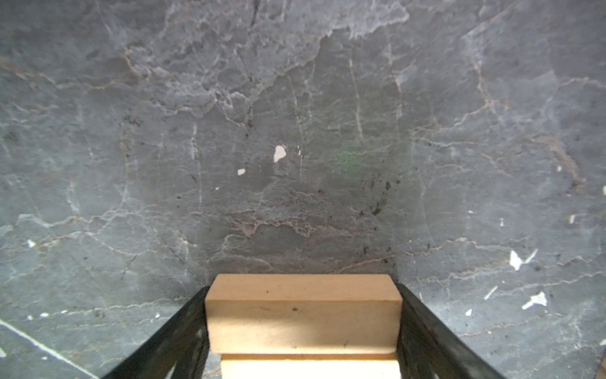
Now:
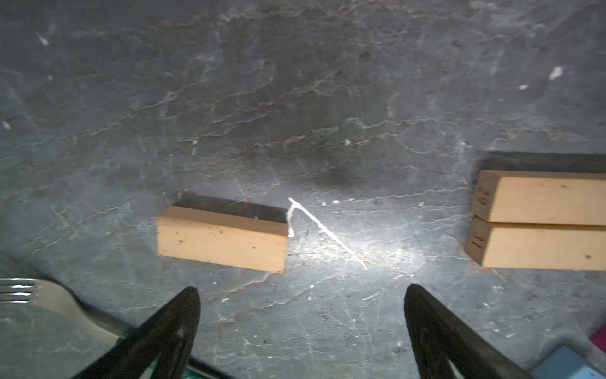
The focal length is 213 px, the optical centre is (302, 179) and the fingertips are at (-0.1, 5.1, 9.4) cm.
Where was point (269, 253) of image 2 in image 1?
out of view
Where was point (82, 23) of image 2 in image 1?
out of view
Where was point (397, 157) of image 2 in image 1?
[104, 261]
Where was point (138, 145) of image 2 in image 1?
out of view
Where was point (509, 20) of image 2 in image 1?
[191, 89]
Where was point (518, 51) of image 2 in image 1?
[218, 128]
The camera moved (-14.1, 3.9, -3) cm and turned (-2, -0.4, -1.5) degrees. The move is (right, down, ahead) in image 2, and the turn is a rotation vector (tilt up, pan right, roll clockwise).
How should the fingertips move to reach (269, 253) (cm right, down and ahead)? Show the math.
In image 1: out of view, so can't triangulate
Estimated depth ≈ 12.5 cm
Right of the camera ≈ -2.0 cm
Down from the camera ≈ 4.1 cm
From the fingertips = (right, down, depth) − fingertips = (-2.0, 4.1, 12.5) − (-0.1, 5.1, 9.4) = (-1.9, -1.0, 3.1) cm
If I closed now, would that point be between the fingertips? no
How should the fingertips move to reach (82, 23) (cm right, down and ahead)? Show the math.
In image 1: out of view, so can't triangulate
Estimated depth ≈ 10.8 cm
Right of the camera ≈ -11.2 cm
Down from the camera ≈ -7.4 cm
From the fingertips = (right, down, depth) − fingertips = (-11.2, -7.4, 10.8) − (-0.1, 5.1, 9.4) = (-11.1, -12.5, 1.4) cm
If I closed now, would that point be between the fingertips? no
